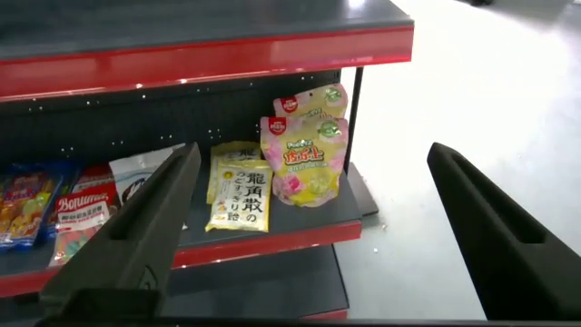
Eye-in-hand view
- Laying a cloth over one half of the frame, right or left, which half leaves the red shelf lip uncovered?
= right
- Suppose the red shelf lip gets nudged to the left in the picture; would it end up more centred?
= no
